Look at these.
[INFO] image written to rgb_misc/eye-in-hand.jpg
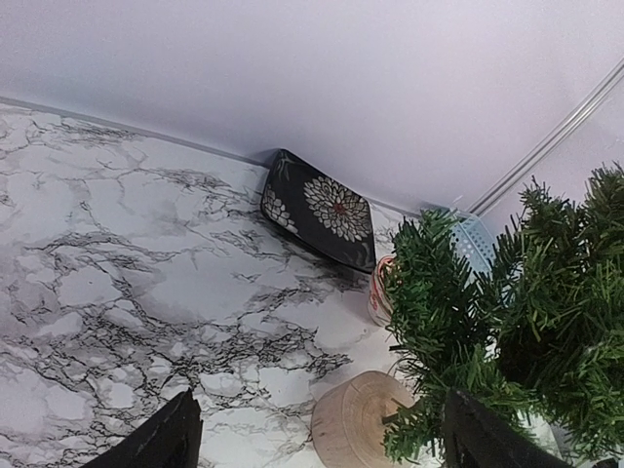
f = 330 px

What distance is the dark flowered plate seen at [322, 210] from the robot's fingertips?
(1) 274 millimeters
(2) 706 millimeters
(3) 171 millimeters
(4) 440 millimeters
4
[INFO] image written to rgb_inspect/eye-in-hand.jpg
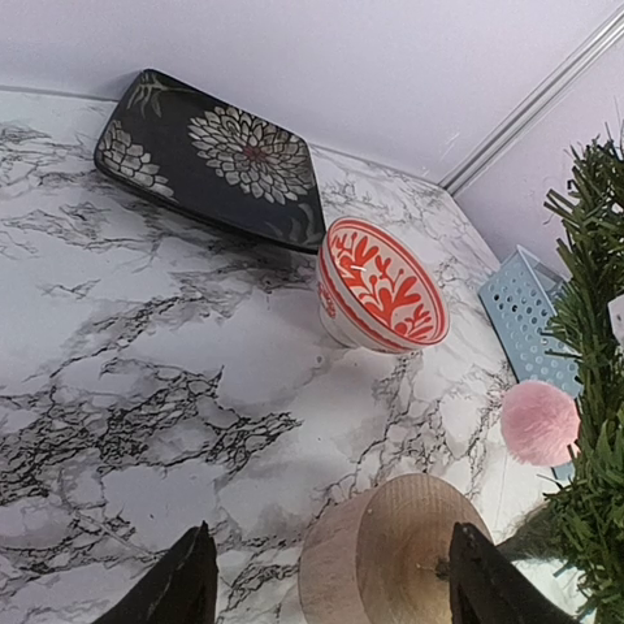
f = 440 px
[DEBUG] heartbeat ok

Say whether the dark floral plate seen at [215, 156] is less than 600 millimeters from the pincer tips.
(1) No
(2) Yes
2
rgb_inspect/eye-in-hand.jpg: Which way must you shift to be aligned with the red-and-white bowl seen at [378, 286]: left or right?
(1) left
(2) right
2
